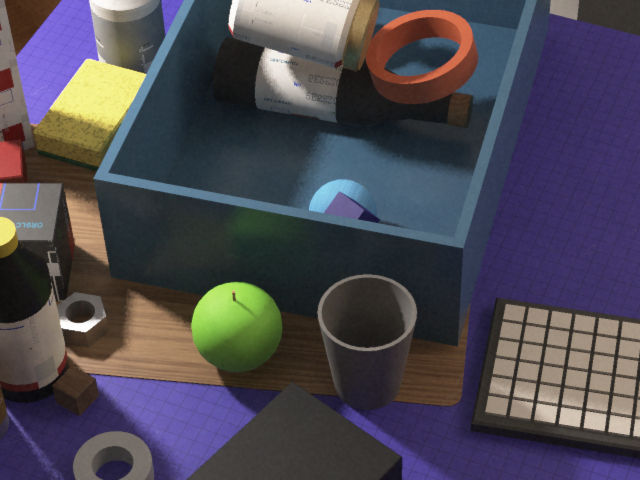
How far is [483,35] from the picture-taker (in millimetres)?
1638

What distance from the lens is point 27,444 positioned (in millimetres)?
1336

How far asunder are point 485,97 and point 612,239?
200 mm

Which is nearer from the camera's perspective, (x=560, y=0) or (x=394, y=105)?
(x=394, y=105)

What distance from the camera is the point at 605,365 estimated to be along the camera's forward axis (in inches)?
53.26

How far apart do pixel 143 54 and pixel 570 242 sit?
0.431m

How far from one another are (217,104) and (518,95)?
11.17 inches

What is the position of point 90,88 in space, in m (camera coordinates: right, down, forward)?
(-0.210, -0.138, 1.562)

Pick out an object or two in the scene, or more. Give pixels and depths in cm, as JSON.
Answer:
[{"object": "nut", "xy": [85, 329], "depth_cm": 138.5}]

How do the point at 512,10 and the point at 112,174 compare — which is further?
the point at 512,10

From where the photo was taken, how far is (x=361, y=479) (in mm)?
1269

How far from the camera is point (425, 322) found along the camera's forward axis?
1.378 m

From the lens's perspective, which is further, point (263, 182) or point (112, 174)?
point (263, 182)

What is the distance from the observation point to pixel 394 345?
128.0 cm

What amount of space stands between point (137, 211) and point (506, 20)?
45.9 centimetres

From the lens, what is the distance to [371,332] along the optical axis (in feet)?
4.465

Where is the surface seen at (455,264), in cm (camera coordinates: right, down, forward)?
(10.4, 1.9, 131.6)

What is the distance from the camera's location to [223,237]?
1.369 meters
